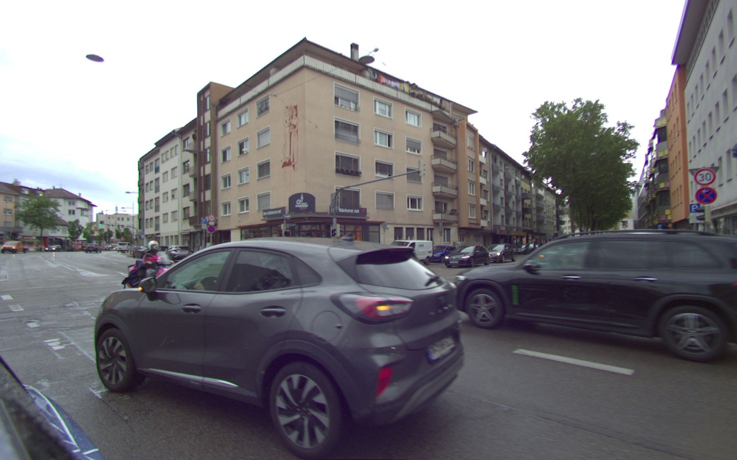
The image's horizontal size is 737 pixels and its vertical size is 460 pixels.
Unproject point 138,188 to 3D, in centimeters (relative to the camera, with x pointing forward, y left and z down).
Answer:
(6805, 3990, -688)

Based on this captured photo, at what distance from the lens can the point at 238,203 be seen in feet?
123

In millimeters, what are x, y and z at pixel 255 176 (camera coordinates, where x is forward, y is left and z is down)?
(35211, 9870, -4686)

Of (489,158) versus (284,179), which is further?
(489,158)

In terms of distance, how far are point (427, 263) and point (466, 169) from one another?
1826cm

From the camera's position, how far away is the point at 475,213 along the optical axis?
153 feet

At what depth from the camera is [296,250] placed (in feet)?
100

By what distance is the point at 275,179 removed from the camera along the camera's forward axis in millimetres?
32415

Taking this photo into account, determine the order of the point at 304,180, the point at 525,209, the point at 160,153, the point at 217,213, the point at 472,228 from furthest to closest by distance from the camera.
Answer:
the point at 525,209 > the point at 160,153 > the point at 472,228 > the point at 217,213 > the point at 304,180

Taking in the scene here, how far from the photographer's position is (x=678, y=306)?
16.0 ft

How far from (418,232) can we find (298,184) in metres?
14.3

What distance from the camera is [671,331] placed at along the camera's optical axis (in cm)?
496

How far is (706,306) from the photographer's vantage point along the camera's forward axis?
4.76 metres

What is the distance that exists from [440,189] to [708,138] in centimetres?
2324

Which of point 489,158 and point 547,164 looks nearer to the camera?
point 547,164

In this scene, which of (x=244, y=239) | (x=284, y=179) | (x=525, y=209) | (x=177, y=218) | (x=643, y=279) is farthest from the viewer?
(x=525, y=209)

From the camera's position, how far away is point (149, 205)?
61384 mm

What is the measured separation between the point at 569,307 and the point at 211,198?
41.0 m

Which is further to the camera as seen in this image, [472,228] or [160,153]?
[160,153]

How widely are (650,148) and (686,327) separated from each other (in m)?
56.5

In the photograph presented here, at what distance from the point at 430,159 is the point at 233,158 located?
20.3 meters

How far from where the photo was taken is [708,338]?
478 centimetres

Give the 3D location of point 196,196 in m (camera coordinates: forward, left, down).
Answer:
(44.48, 19.35, -3.62)
